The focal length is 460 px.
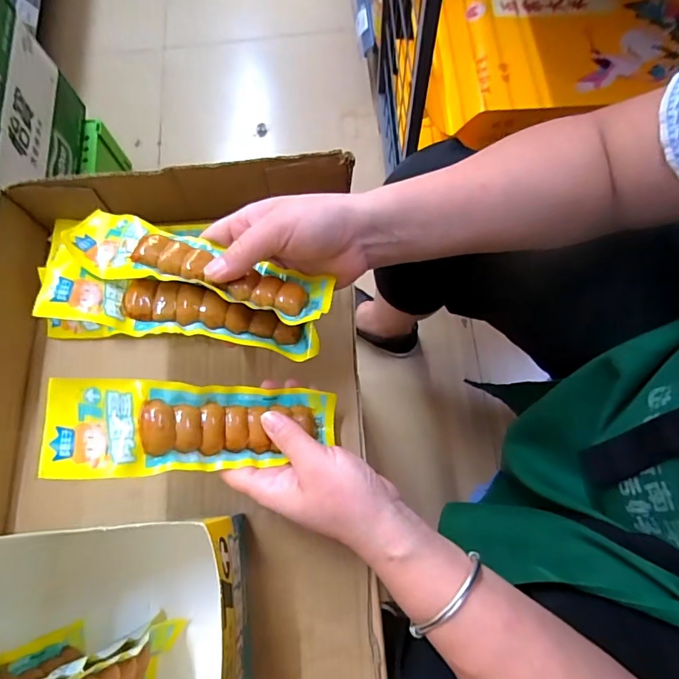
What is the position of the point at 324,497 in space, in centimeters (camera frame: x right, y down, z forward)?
(-0.9, 9.2, 26.5)

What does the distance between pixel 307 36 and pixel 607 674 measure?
1.298 metres

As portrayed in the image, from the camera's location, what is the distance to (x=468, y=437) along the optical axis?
31.20 inches

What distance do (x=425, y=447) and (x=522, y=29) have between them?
62.4 cm

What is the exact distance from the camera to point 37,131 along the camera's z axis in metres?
0.738

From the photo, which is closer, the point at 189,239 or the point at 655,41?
the point at 189,239

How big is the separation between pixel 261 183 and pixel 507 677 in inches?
14.48

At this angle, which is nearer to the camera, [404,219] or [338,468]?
[338,468]

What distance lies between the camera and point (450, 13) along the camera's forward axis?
604mm

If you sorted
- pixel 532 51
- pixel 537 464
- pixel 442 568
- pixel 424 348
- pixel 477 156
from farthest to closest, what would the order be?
pixel 424 348, pixel 532 51, pixel 537 464, pixel 477 156, pixel 442 568

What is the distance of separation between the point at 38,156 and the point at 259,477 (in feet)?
2.367

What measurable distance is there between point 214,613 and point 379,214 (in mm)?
309

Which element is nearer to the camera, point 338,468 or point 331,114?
point 338,468

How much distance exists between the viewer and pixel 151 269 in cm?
28.3

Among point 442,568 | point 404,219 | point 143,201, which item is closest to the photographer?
point 442,568

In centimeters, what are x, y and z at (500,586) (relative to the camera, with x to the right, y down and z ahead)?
(9.7, 14.9, 27.4)

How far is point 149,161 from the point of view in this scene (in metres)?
1.057

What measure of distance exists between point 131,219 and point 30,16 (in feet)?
3.680

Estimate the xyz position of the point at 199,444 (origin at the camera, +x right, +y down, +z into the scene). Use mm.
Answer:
(-88, 66, 286)

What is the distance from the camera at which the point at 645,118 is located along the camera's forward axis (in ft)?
1.002

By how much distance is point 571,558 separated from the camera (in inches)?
15.03

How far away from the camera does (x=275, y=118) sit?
103.8 centimetres

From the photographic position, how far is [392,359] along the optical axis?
32.85 inches
